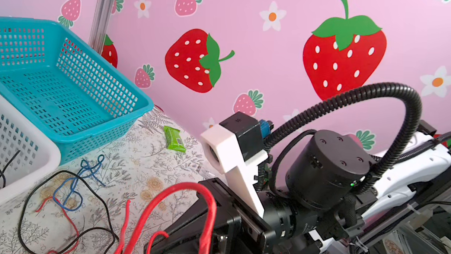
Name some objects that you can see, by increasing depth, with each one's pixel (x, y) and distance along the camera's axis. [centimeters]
1. blue cable: [86, 170], 49.3 cm
2. green packet: [174, 141], 66.8 cm

